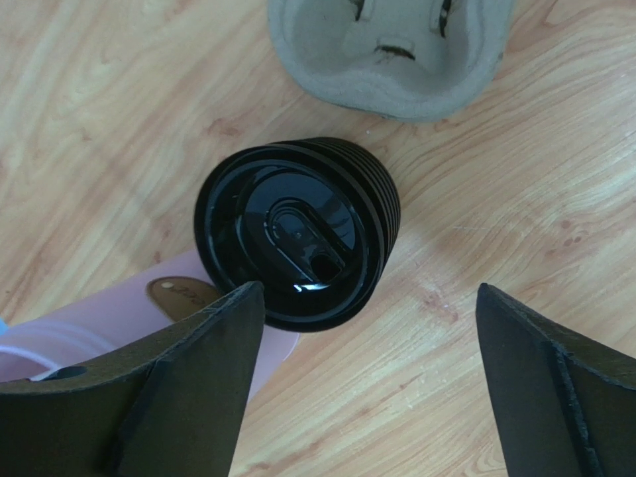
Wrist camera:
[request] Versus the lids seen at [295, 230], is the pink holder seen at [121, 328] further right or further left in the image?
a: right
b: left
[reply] b
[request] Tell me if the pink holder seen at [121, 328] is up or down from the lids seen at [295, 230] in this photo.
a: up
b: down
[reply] b
